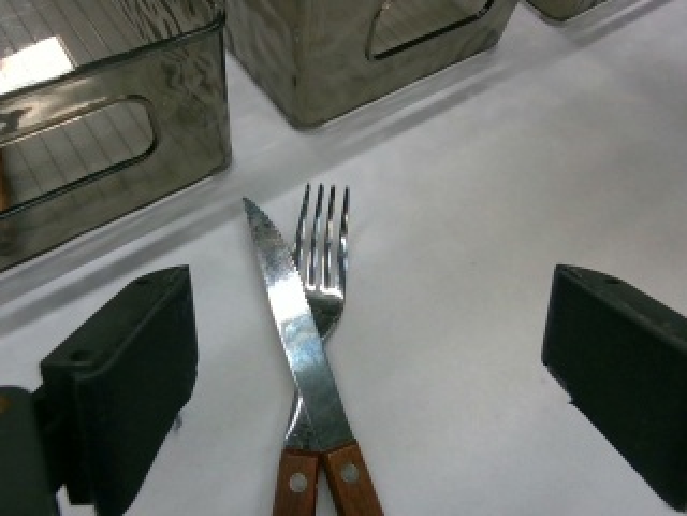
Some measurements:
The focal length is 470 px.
spatial distance the knife near (301,345) to the metal fork near (325,244): 49 mm
point (497,97) camera depth: 265 mm
point (497,97) / point (497,491) distance: 203 mm
point (651,261) ↔ point (535,84) distance: 120 mm
